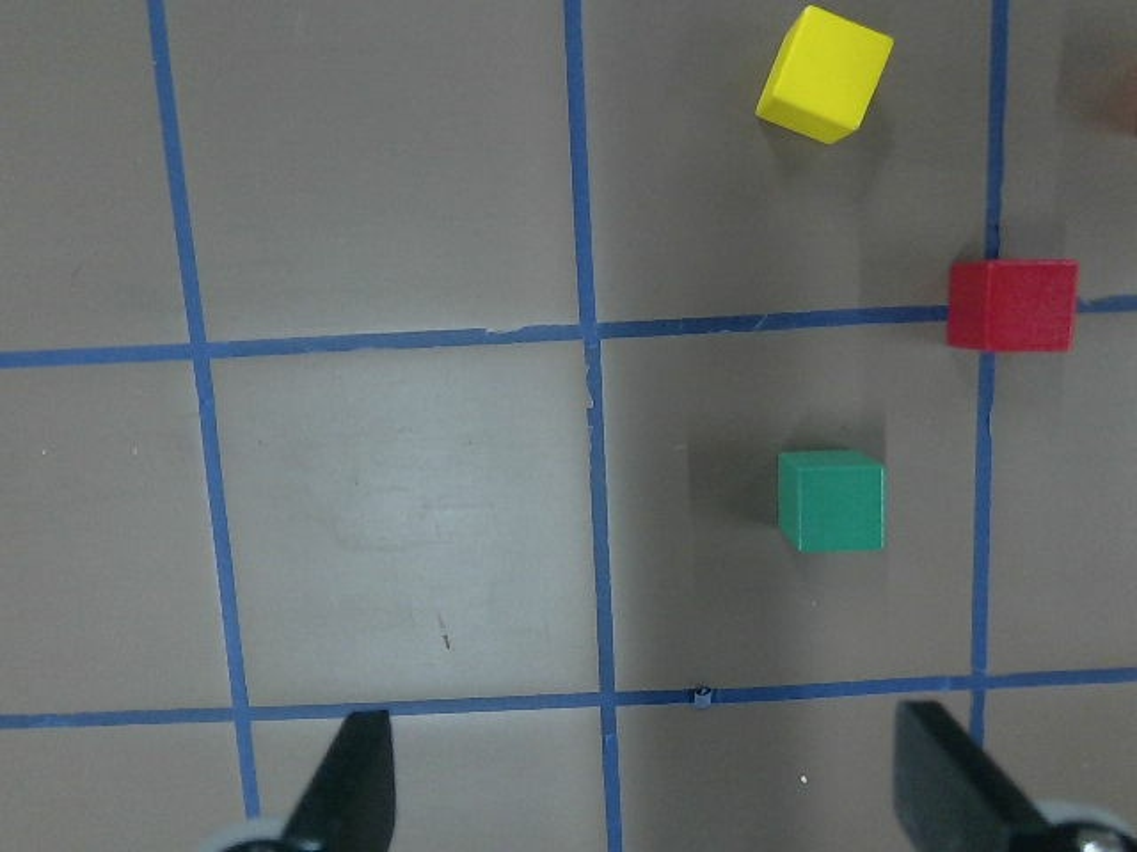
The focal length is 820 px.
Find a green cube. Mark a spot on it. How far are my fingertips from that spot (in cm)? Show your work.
Where the fingertips would meet: at (637, 724), depth ~ 16.0 cm
Green cube: at (830, 489), depth ~ 46.4 cm
Forward = object depth - fingertip depth = 46.4 - 16.0 = 30.4 cm
Right of the fingertips ~ 13.2 cm
Down from the fingertips ~ -2.4 cm
Total distance = sqrt(forward**2 + right**2 + down**2) = sqrt(30.4**2 + 13.2**2 + (-2.4)**2) = 33.2 cm
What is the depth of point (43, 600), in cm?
53.1
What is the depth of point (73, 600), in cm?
53.0
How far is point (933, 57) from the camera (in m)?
0.47
